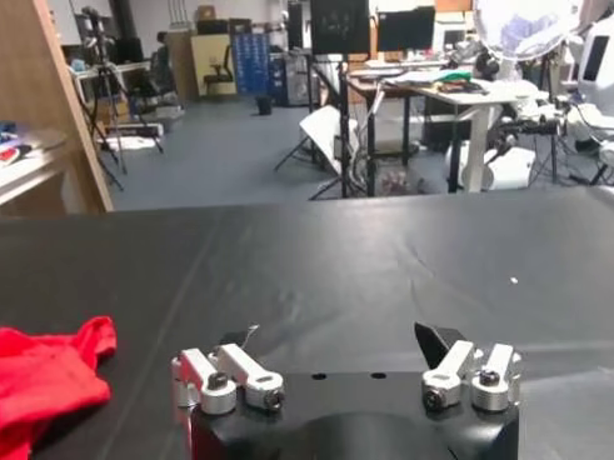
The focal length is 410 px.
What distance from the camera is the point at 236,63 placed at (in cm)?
699.9

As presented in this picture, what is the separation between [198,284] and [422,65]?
9.432 feet

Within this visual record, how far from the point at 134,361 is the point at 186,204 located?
8.986 feet

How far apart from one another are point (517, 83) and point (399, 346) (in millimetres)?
1484

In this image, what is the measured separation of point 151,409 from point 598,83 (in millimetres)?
1874

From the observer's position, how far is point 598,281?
41.2 centimetres

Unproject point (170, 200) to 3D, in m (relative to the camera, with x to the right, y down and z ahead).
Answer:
(-1.008, -0.216, 3.084)

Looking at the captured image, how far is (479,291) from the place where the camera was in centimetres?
41.4

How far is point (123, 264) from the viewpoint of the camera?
512mm

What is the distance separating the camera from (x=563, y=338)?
13.55 inches

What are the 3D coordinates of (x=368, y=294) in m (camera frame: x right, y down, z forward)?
(0.063, 0.066, 0.423)

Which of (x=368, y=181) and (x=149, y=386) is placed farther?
(x=368, y=181)

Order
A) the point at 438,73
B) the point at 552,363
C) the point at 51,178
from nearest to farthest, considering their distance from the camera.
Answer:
the point at 552,363, the point at 51,178, the point at 438,73

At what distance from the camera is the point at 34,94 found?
4.529 feet

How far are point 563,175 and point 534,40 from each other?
188.5 cm

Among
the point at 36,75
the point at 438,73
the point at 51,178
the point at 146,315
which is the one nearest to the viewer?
the point at 146,315

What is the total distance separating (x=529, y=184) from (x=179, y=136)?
12.375 feet

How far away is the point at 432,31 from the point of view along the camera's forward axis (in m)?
3.591

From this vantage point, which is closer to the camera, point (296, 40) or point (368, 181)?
point (368, 181)

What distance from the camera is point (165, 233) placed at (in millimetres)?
584

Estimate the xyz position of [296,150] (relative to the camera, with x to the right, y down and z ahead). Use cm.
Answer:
(-9.4, -75.7, 396.2)

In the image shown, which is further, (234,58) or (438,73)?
(234,58)

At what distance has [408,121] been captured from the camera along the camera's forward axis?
3430mm
